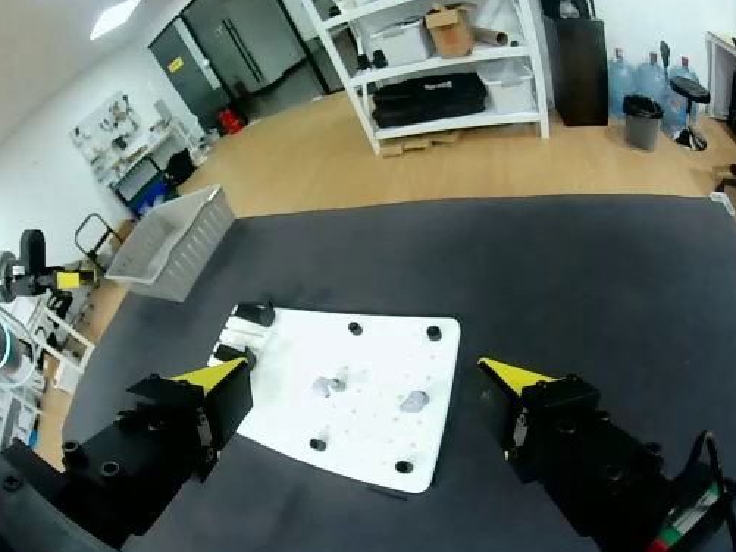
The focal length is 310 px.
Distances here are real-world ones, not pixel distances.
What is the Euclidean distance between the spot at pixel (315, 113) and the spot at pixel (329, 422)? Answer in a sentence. The distance of the spot at pixel (315, 113) from the spot at pixel (329, 422) is about 140.6 inches.
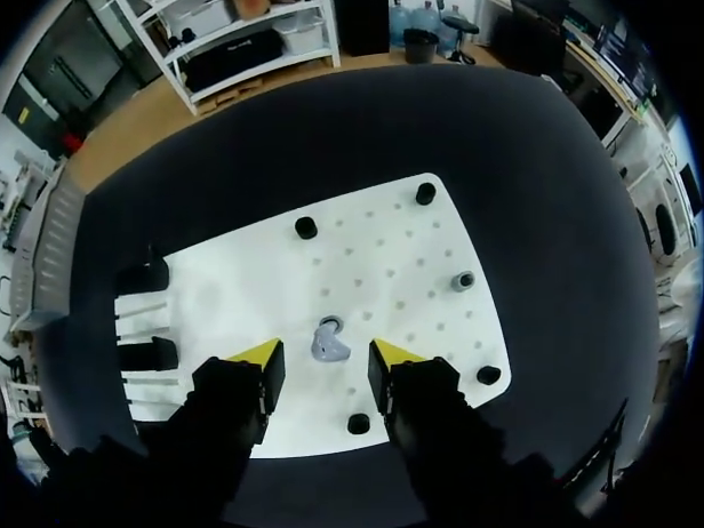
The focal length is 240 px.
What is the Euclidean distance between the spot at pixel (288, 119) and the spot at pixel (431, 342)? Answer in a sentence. The distance of the spot at pixel (288, 119) from the spot at pixel (431, 342) is about 8.6 inches.
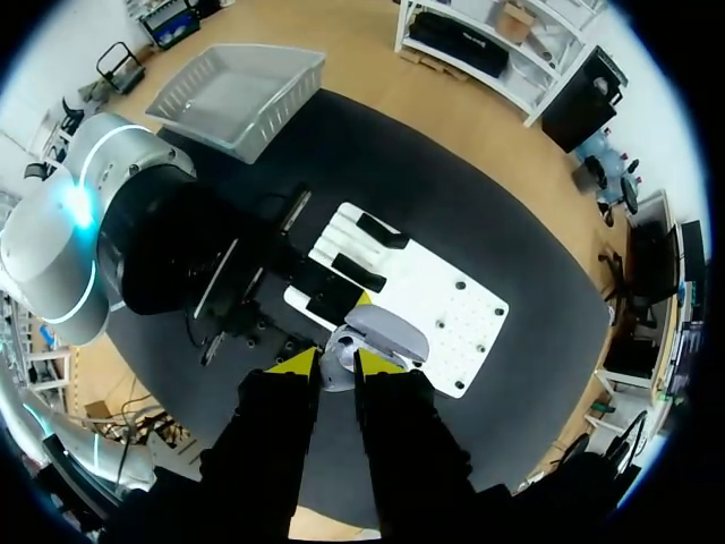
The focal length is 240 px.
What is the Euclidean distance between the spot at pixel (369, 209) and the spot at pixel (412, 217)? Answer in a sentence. The distance of the spot at pixel (369, 209) from the spot at pixel (412, 217) is about 2.5 inches.
